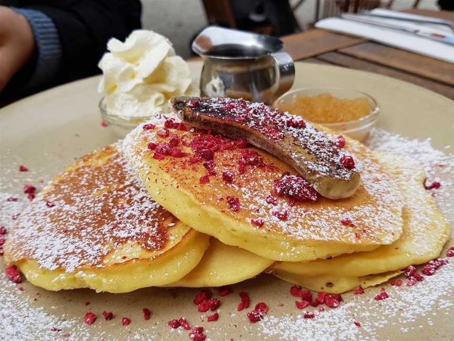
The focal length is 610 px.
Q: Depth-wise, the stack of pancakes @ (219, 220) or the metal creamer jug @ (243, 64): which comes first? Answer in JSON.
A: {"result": "stack of pancakes"}
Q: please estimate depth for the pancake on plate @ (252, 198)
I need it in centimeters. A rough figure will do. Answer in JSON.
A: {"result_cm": 28}
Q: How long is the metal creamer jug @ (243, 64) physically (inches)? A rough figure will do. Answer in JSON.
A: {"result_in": 3}
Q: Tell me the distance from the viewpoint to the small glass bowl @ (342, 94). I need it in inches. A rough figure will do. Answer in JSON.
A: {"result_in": 16}
